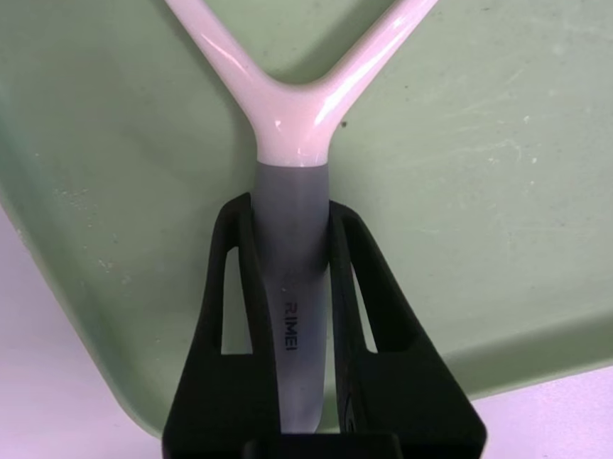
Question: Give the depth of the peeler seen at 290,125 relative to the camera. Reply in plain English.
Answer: Approximately 12.1cm.

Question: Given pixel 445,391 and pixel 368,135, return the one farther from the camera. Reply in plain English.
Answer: That's pixel 368,135.

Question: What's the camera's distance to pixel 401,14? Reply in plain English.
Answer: Depth: 10.7cm.

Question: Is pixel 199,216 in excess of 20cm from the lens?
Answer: no

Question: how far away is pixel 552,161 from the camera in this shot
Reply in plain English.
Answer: It's about 12.5cm away.

